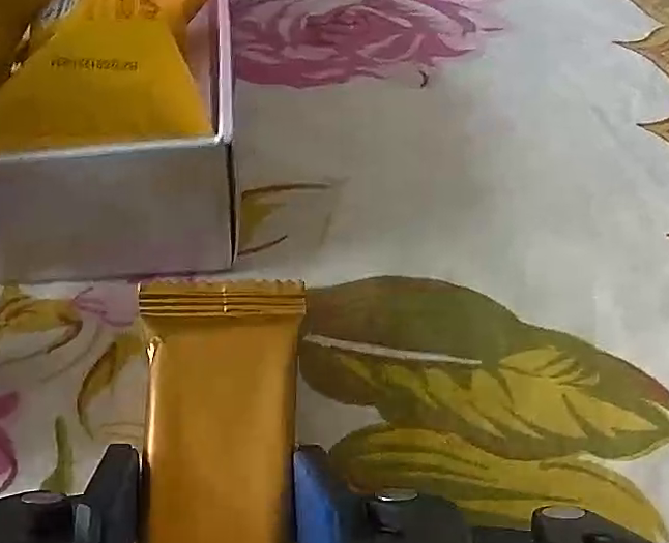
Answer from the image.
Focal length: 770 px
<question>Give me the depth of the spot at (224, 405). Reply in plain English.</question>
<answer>Close to 0.132 m.</answer>
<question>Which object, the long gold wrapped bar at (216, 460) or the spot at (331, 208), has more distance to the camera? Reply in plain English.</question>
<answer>My answer is the spot at (331, 208).</answer>
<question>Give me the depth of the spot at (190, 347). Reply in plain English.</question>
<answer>That's 0.136 m.</answer>
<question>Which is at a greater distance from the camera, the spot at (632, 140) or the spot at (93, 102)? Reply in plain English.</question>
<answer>the spot at (632, 140)</answer>
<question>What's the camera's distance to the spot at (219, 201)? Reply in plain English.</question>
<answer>The spot at (219, 201) sits about 0.190 m away.</answer>
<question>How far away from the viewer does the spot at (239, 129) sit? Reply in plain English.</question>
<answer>The spot at (239, 129) sits about 0.253 m away.</answer>
